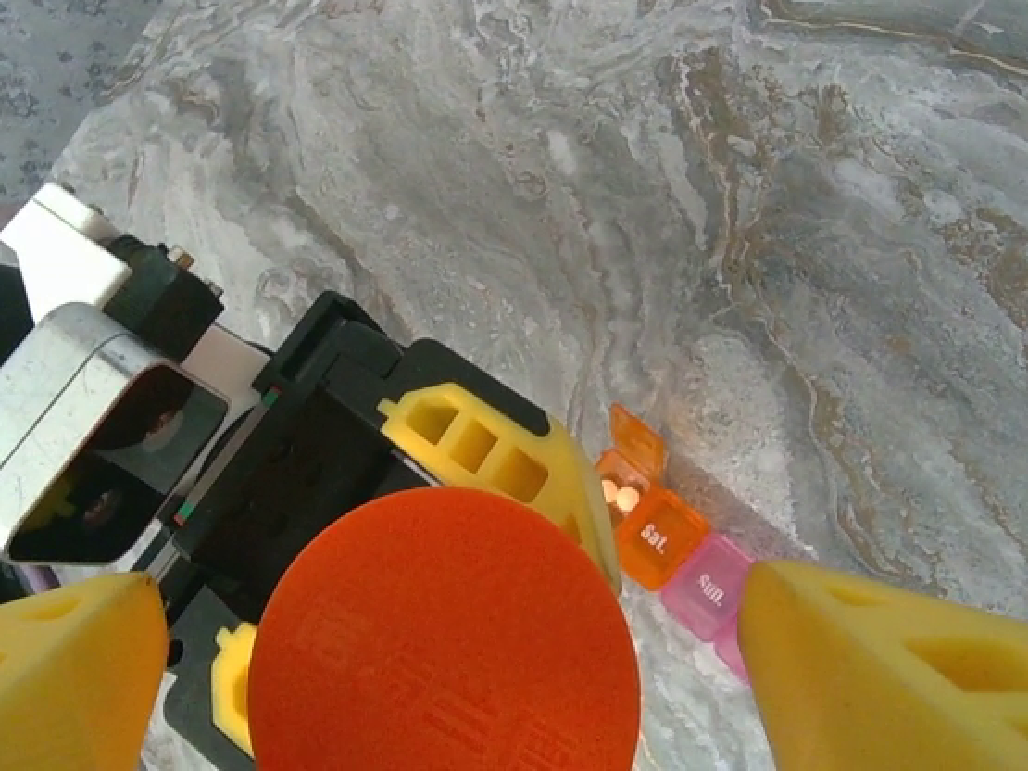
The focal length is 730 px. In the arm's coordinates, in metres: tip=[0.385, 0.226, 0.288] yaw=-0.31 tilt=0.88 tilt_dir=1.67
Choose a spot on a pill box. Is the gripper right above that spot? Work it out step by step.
Pill box: pixel (678, 555)
Going straight down, the gripper lands at: (451, 601)
Gap right in the image ≈ -0.010 m (as if seen from straight overhead; perspective puts the point's pixel right of the landing spot)
Gap up in the image ≈ 0.012 m
Image right, in the arm's axes = (cos(yaw), sin(yaw)) = (cos(-0.31), sin(-0.31)) = (0.952, -0.305)
Image up, in the arm's axes = (-sin(yaw), cos(yaw)) = (0.305, 0.952)
Move = gap right × image right + gap up × image up = -0.010 × (0.952, -0.305) + 0.012 × (0.305, 0.952) = (-0.006, 0.014) m
Goal = tip + move = (0.385, 0.226) + (-0.006, 0.014) = (0.379, 0.240) m
Distance to move = √((-0.006)² + 0.014²) = 0.015 m
Lined up (within 0.02 m)? 0.015 < 0.02, so yes
